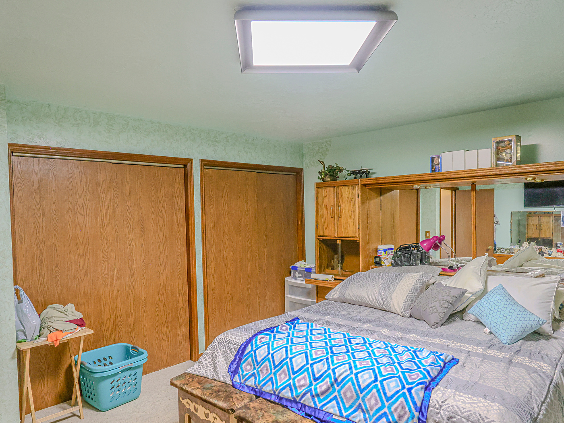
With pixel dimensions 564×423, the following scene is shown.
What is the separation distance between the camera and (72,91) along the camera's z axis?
2.68m

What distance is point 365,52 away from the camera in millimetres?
2023

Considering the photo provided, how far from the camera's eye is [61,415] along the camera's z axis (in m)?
2.79

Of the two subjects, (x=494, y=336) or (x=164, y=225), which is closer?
(x=494, y=336)

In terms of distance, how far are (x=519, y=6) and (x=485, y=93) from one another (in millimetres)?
1356

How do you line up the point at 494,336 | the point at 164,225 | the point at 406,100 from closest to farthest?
the point at 494,336 < the point at 406,100 < the point at 164,225

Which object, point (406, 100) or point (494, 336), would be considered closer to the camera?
point (494, 336)

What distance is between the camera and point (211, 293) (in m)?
4.07

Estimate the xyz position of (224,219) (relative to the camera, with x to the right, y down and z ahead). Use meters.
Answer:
(-0.63, 0.09, 4.20)

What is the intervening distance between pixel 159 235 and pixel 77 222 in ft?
2.40

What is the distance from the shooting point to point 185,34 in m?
1.86

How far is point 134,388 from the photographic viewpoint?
305cm

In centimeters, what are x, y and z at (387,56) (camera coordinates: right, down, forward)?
(59, -87, 217)

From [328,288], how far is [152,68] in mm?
2871

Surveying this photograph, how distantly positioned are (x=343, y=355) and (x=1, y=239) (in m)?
2.32

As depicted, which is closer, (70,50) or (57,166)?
(70,50)

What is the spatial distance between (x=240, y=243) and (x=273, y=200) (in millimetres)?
710

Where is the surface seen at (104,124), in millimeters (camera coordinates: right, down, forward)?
(-1528, -749, 3290)

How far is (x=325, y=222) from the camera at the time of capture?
435 centimetres

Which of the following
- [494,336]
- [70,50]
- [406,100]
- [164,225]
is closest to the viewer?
[70,50]

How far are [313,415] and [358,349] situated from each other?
0.44 metres

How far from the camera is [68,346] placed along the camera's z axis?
10.1ft

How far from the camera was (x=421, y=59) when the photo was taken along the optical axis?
7.29 ft
